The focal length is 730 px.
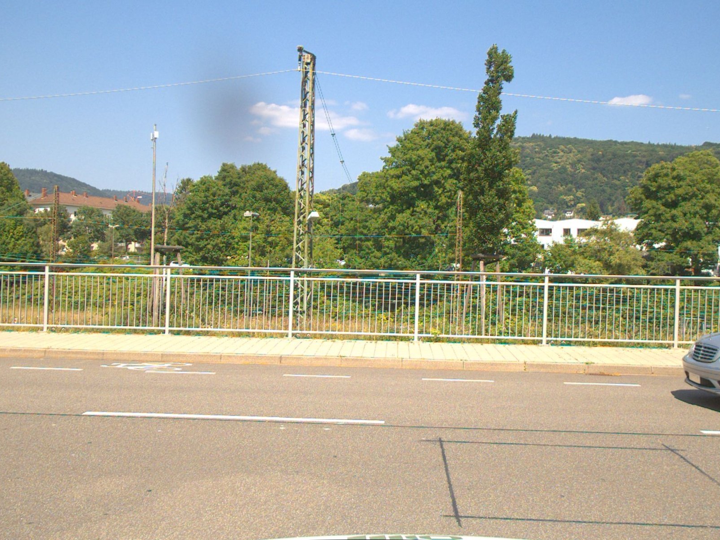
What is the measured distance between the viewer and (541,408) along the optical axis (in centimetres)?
796

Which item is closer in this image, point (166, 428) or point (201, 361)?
point (166, 428)

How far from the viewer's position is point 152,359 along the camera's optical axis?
1217 cm

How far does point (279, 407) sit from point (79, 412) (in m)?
1.99

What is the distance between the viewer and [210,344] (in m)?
13.1

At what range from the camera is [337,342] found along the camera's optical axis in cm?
1354

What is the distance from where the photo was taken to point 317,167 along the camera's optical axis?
29.4 meters

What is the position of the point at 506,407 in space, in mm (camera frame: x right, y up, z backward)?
(1601, -1443, -7970)

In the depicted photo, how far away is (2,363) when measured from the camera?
11256 millimetres

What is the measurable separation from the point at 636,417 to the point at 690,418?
1.89ft

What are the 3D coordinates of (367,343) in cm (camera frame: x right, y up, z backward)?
(13, -129, -1341)

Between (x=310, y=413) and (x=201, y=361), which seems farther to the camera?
(x=201, y=361)

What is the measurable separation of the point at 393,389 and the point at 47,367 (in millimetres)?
5352

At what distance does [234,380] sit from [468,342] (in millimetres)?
5620

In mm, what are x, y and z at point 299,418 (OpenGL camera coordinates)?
(-605, -1407, -7242)

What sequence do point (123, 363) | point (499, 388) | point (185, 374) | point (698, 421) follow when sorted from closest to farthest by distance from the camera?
point (698, 421)
point (499, 388)
point (185, 374)
point (123, 363)

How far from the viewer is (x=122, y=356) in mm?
12217

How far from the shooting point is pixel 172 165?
16.2m

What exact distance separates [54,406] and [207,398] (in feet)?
5.21

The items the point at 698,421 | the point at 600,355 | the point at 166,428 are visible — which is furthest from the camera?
the point at 600,355

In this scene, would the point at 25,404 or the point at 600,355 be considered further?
the point at 600,355

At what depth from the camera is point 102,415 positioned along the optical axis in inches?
284

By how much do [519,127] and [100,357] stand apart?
9565 millimetres
